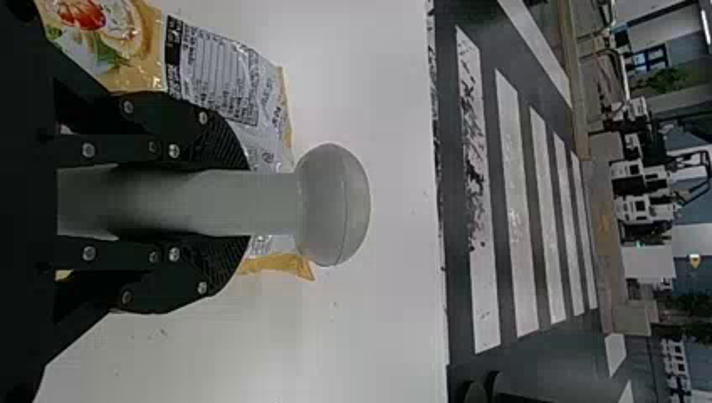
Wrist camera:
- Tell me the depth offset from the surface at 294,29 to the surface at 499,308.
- 218 cm.
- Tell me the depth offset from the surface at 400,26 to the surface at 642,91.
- 1173 cm.
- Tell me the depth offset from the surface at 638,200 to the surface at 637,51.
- 498 cm.
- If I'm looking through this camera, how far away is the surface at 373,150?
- 45 cm.
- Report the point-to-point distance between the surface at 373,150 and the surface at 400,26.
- 22 cm.
